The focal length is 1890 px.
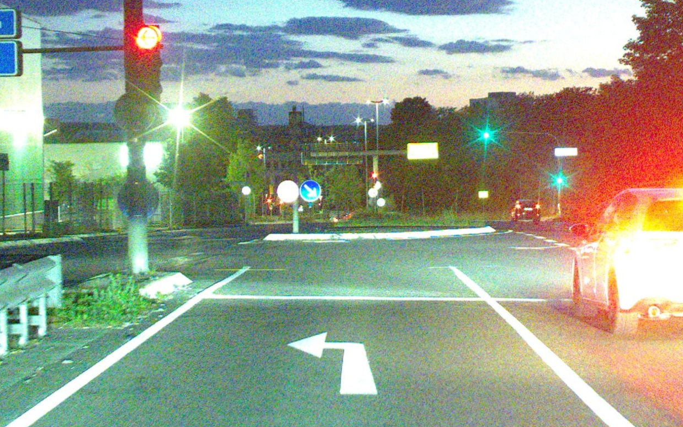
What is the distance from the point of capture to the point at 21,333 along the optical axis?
15.8 metres

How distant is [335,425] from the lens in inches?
460

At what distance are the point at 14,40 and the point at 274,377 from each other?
41.3 metres

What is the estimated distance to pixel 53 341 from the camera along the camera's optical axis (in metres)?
17.3

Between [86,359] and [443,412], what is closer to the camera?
[443,412]

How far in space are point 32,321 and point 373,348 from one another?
324 centimetres

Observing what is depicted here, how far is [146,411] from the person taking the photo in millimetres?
12281

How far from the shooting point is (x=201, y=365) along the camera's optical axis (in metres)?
15.4

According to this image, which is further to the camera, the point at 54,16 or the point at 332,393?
the point at 54,16

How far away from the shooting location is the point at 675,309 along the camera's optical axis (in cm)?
1784

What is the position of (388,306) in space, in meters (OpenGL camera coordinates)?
(0.57, -1.11, -22.76)

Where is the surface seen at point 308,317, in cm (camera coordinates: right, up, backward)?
(-36, -113, -2079)

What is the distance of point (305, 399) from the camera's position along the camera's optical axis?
43.0 ft

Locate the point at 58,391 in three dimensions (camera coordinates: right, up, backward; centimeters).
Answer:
(-201, -126, -1345)

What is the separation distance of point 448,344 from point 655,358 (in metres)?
2.01

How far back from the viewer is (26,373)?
14.6 m

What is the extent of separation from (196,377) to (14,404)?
2.11 m

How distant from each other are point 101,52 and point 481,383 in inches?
1635

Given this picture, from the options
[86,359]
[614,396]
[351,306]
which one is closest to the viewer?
[614,396]

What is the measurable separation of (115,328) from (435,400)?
6343 millimetres

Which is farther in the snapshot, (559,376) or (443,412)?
(559,376)

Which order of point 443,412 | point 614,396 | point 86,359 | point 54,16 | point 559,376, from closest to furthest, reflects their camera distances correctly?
point 443,412 → point 614,396 → point 559,376 → point 86,359 → point 54,16

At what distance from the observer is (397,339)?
58.7 feet
